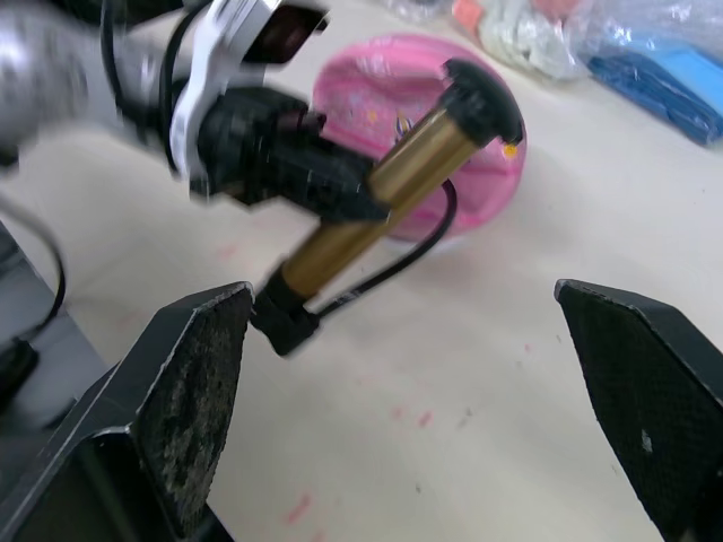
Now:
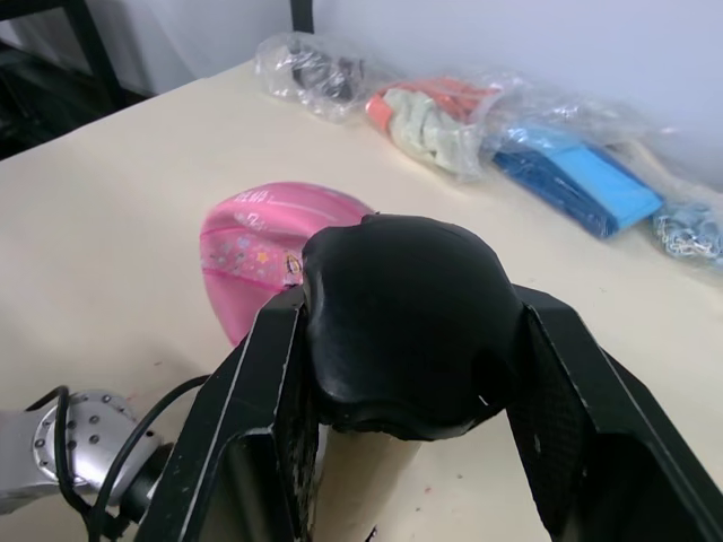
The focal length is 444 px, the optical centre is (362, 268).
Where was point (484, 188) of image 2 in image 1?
[577, 92]
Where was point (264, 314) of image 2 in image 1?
on the gripper
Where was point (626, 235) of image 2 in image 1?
out of view
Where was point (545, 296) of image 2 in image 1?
on the gripper
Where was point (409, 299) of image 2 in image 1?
moved
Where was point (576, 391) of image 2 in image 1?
on the gripper
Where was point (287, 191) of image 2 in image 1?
[410, 38]
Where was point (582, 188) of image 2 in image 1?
[690, 89]
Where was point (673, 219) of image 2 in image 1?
out of view
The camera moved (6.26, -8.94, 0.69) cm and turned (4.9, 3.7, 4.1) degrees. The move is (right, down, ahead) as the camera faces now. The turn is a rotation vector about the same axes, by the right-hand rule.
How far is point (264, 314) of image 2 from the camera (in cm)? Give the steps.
In image 1: it moves with the camera, so can't triangulate
Depth ≈ 7.7 cm
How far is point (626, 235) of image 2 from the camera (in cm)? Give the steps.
In image 1: out of view, so can't triangulate
Depth ≈ 53.4 cm
